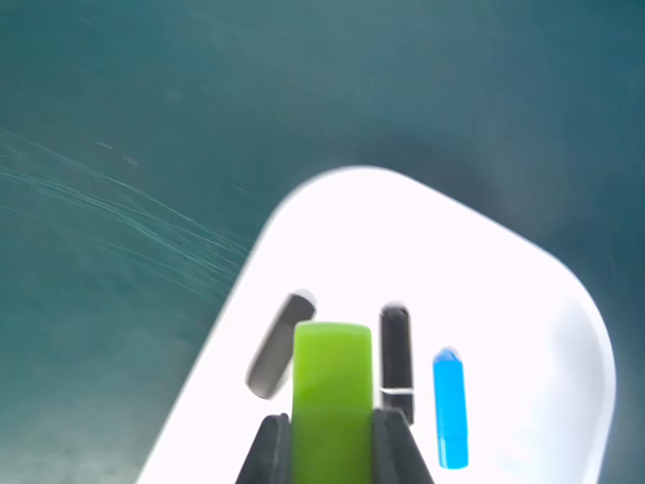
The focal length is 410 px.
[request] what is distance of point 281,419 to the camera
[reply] 92 millimeters.
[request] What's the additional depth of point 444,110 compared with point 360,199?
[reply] 77 millimeters.
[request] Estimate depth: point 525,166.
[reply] 277 millimeters.
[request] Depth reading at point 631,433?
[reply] 258 millimeters.
